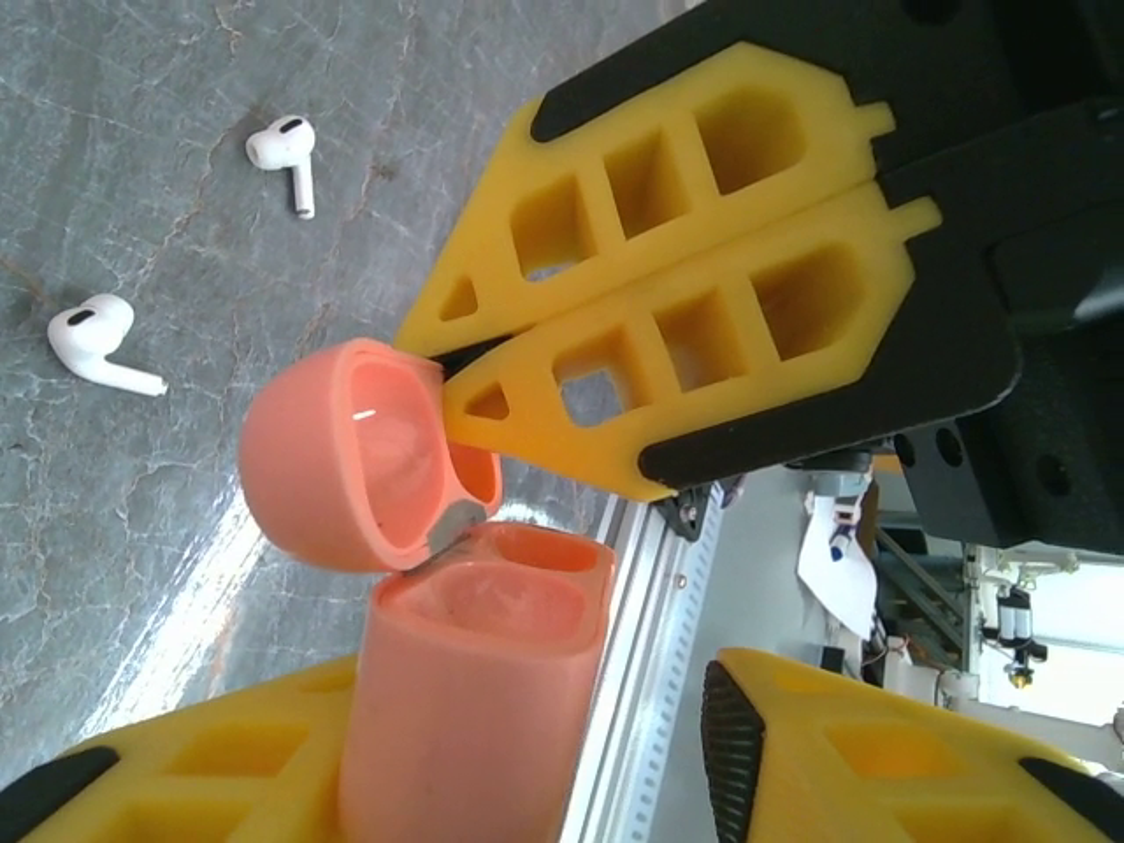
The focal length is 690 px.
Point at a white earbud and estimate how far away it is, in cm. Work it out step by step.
Position in the image: (278, 148)
Endpoints: (254, 166), (309, 167)
Span in pixels = sqrt((309 - 254)^2 + (167 - 166)^2) = 55 px
Real span: about 1.9 cm
Depth = focal length * real span / span in pixels = 690 * 1.9 / 55 = 23.8 cm
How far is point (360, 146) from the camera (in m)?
0.27
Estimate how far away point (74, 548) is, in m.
0.19
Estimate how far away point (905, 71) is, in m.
0.07
